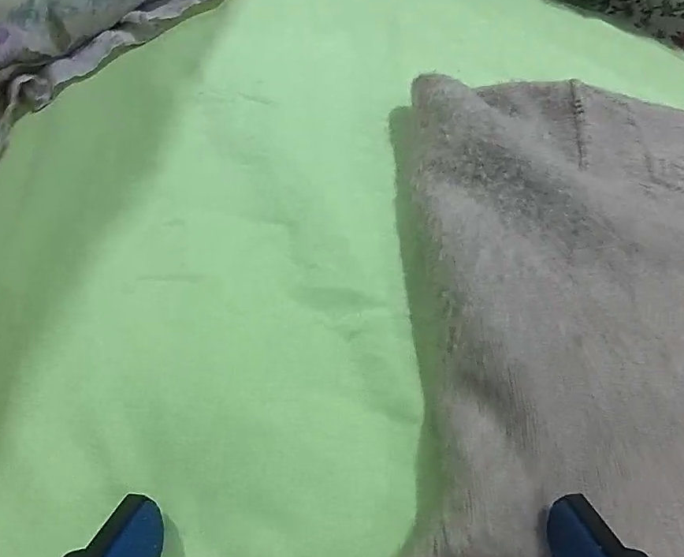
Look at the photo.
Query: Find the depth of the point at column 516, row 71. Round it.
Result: 22 cm.
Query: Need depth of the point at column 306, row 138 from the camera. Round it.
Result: 18 cm.
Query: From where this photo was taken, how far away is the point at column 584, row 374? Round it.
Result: 13 cm.
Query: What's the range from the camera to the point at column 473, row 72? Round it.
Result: 21 cm.
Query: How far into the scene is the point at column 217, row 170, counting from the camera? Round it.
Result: 17 cm.
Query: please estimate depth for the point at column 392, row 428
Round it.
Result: 12 cm.
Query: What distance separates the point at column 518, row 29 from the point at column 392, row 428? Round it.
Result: 24 cm.
